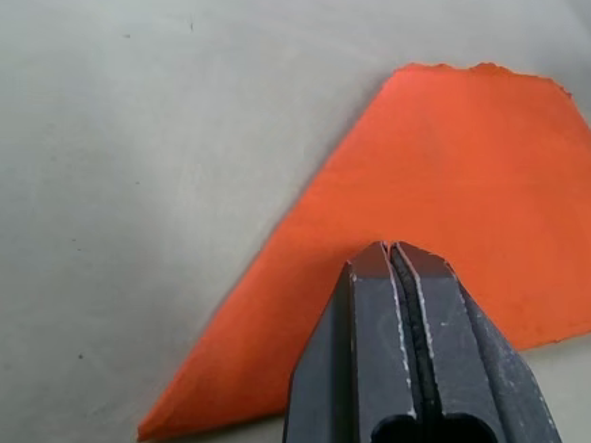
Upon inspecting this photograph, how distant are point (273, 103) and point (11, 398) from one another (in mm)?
74

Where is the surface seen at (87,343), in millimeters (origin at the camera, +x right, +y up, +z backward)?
(-30, -18, -81)

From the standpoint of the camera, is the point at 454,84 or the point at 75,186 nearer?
the point at 75,186

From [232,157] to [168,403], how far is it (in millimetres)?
48

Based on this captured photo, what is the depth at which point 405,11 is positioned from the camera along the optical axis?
0.16 meters

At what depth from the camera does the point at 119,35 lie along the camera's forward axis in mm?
112

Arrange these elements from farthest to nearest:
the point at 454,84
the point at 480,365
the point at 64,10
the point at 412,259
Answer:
the point at 454,84, the point at 64,10, the point at 412,259, the point at 480,365

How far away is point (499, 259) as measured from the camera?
0.11m

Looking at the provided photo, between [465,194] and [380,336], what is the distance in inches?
2.38

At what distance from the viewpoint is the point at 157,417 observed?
0.259ft

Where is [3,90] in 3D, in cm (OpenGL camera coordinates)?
(-5.0, 2.3, -9.6)

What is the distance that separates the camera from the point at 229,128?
111mm

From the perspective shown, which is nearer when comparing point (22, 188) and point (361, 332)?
point (361, 332)

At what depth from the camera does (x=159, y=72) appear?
0.11 m

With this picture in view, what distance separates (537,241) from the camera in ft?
0.39

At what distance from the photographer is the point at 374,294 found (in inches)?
2.98

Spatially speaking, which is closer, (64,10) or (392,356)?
(392,356)

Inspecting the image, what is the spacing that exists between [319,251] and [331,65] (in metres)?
0.06

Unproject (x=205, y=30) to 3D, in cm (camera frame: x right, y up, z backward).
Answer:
(-2.0, 4.3, -12.2)

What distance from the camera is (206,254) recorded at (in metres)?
0.10

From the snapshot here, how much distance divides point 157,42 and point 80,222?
4.6cm

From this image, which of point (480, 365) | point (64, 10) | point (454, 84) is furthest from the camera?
point (454, 84)
